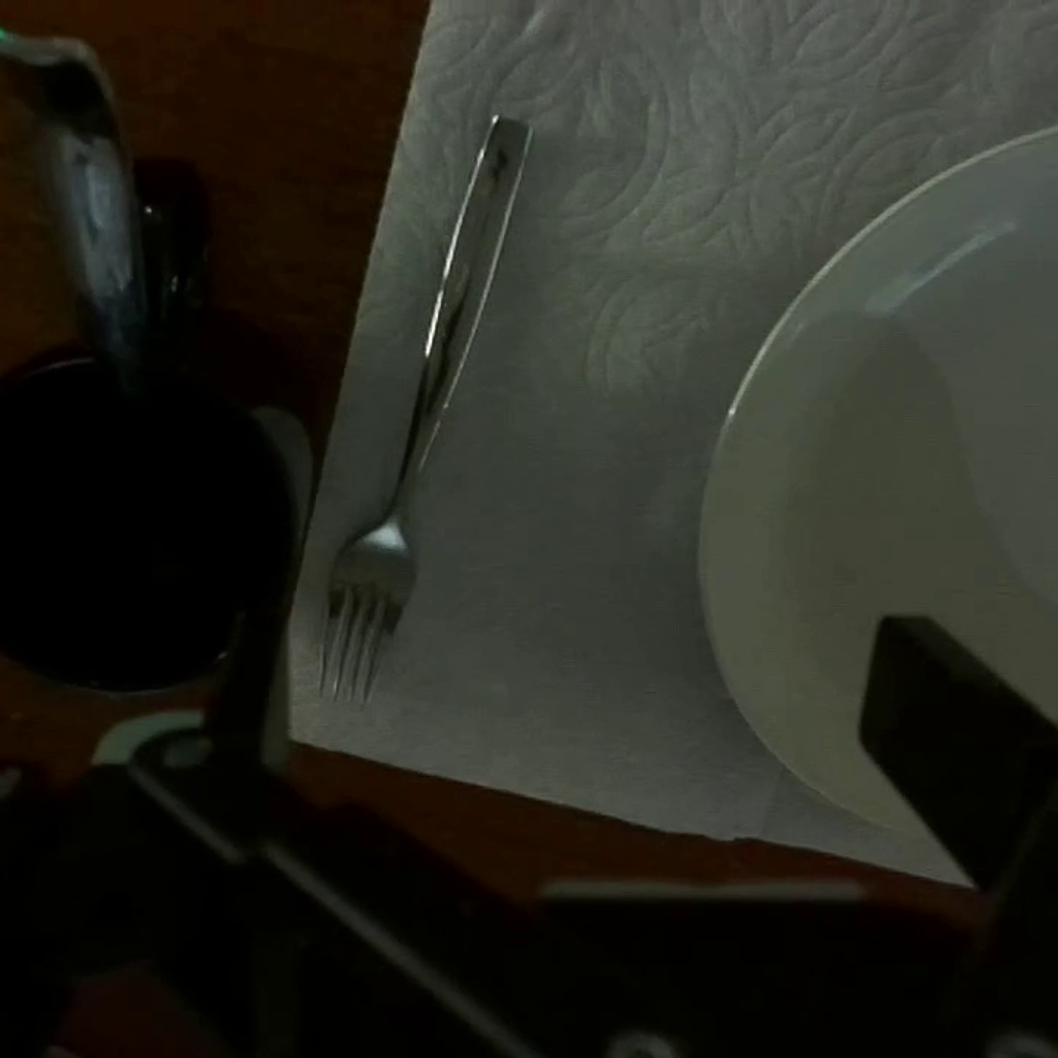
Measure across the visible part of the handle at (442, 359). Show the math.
Actual size ≈ 11.9 cm
Endpoints: (399, 512), (511, 119)
Size in the image = √((511 − 399)² + (512 − 119)²) = 409 px
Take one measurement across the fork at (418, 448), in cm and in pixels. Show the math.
Actual size ≈ 18.6 cm
Endpoints: (330, 697), (530, 133)
Size in the image = √((530 − 330)² + (697 − 133)²) = 598 px
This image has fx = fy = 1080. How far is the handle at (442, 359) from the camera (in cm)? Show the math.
Depth = focal length × actual size ÷ size in the image = 1080 × 11.9 ÷ 409 = 31.4 cm
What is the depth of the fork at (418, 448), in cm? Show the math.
Depth = focal length × actual size ÷ size in the image = 1080 × 18.6 ÷ 598 = 33.6 cm
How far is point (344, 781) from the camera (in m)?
0.373
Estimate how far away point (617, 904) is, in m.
0.094
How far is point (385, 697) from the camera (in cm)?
36.0
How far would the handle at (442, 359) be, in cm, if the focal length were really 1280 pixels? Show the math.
Depth = focal length × actual size ÷ size in the image = 1280 × 11.9 ÷ 409 = 37.2 cm
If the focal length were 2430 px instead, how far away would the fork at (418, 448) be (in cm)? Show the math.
Depth = focal length × actual size ÷ size in the image = 2430 × 18.6 ÷ 598 = 75.6 cm
